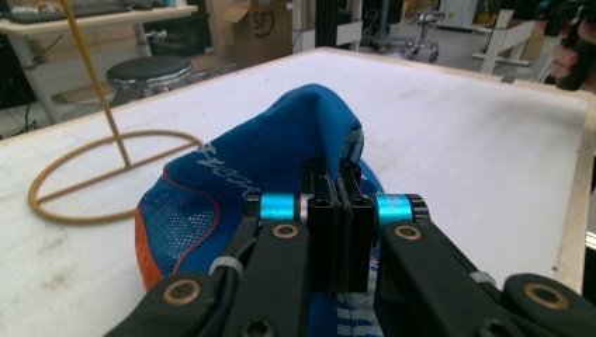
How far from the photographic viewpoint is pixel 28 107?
207.0 cm

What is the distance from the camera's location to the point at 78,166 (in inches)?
11.96

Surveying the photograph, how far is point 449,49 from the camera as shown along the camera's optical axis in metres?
3.33

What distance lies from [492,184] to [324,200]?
0.25 m

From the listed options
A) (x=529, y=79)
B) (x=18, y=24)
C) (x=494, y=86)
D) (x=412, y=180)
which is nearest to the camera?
(x=412, y=180)

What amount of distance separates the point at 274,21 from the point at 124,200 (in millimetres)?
2583

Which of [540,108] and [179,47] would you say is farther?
[179,47]

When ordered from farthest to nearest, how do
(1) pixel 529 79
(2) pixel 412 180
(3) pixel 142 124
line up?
1. (1) pixel 529 79
2. (3) pixel 142 124
3. (2) pixel 412 180

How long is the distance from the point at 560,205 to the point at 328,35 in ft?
4.50

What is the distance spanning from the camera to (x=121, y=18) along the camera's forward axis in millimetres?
1269

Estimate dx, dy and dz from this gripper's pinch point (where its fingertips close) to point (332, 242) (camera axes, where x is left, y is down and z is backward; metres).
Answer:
(0.001, 0.015, 0.026)

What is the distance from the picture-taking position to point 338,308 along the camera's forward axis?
0.10m

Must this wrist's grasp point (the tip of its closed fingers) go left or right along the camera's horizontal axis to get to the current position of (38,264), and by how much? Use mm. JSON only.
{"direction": "left", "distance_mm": 183}

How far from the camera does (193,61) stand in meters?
2.67

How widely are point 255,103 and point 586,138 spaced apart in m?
0.41

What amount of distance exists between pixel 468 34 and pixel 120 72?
4.34 meters

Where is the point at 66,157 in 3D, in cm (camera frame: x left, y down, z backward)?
(23.7, -1.0, -31.1)

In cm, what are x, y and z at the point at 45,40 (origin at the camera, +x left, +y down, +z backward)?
(155.5, -79.0, -187.1)

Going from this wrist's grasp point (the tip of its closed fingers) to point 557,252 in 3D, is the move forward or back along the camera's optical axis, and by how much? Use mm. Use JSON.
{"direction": "forward", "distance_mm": 95}

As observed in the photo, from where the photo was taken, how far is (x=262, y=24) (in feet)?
8.05

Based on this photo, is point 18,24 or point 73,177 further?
point 18,24

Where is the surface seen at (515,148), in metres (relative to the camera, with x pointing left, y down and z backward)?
(-0.236, -0.021, -0.326)

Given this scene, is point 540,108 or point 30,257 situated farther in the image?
point 540,108

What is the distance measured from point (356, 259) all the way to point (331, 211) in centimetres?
1.6

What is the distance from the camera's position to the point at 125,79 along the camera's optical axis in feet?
3.55

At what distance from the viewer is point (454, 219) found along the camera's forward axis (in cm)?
23.4

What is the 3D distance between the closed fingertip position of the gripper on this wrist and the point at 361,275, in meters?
0.04
